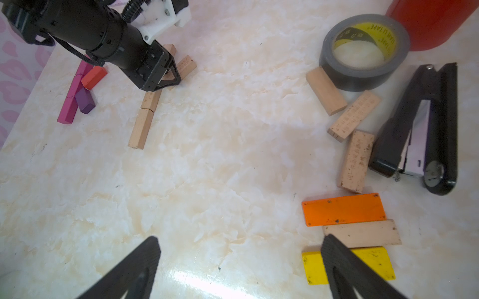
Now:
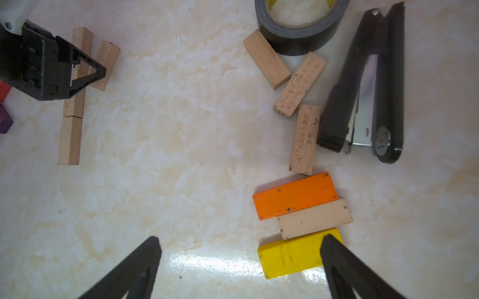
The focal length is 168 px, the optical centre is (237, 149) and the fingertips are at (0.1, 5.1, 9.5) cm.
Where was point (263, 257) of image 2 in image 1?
[308, 262]
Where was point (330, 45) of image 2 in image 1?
[384, 87]
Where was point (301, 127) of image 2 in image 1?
[354, 149]
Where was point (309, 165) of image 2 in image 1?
[360, 184]
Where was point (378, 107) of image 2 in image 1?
[430, 143]
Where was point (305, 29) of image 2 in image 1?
[365, 71]
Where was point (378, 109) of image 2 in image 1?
[430, 145]
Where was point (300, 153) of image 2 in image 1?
[352, 172]
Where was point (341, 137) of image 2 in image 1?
[394, 163]
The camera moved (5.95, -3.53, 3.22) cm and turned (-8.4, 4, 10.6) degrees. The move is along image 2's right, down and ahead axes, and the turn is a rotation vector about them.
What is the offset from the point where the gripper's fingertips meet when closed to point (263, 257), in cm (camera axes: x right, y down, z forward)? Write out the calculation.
Match in image 1: (308, 262)
Lens distortion: small
Corrected for the turn = (308, 262) rotated by (8.4, -4, -10.6) degrees = (305, 215)
Shift in x = 305 − 263 = 42 px
Pixels from centre = 305 − 237 = 68 px
Depth = (focal length × move right − pixels from centre × move ahead) / shift = (168 × 5.95 − 68 × 3.22) / 42 = (999.6 − 218.96) / 42 = 780.64 / 42 = 18.6 cm
Right of the camera ≈ 2.9 cm
Down from the camera ≈ 11.2 cm
From the fingertips = (right, down, depth) − fingertips = (2.9, 11.2, 18.6) − (0.1, 5.1, 9.5) = (2.8, 6.1, 9.1) cm
Between the fingers? no
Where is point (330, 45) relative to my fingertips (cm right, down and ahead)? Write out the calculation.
Match in image 1: (384, 87)
Lens distortion: small
Corrected for the turn = (384, 87) rotated by (8.4, -4, -10.6) degrees = (359, 35)
Shift in x = 359 − 330 = 29 px
Pixels from centre = 359 − 237 = 122 px
Depth = (focal length × move right − pixels from centre × move ahead) / shift = (168 × 5.95 − 122 × 3.22) / 29 = (999.6 − 392.84) / 29 = 606.76 / 29 = 20.9 cm
Right of the camera ≈ 11.6 cm
Down from the camera ≈ -12.1 cm
From the fingertips = (right, down, depth) − fingertips = (11.6, -12.1, 20.9) − (0.1, 5.1, 9.5) = (11.5, -17.2, 11.4) cm
Between the fingers? no
